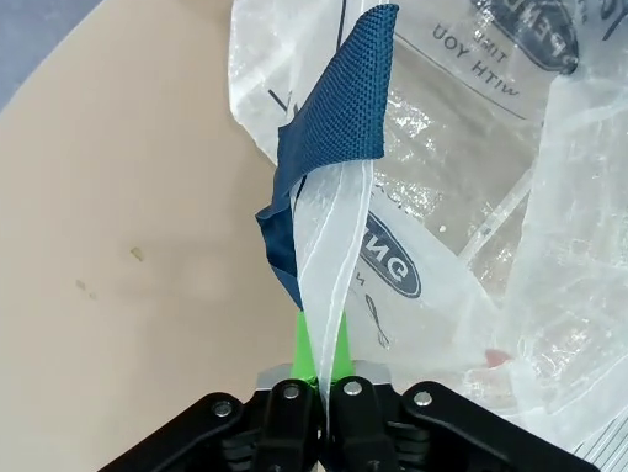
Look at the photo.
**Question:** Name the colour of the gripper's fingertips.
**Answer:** They are bright green.

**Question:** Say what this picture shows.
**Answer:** A gripper holds a strip of white and navy material over a pale tabletop, next to a clear printed plastic bag.

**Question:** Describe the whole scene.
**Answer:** A black gripper with green fingertips reaches in from the bottom of the view, pinching a white strip with textured navy fabric beside it. To the right is a crumpled see-through plastic bag with dark printing that reads backwards. On the left is a beige tabletop with a curved edge and a few small marks or crumbs, with a grey-blue surface beyond it.

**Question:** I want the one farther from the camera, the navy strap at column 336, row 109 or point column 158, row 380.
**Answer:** point column 158, row 380

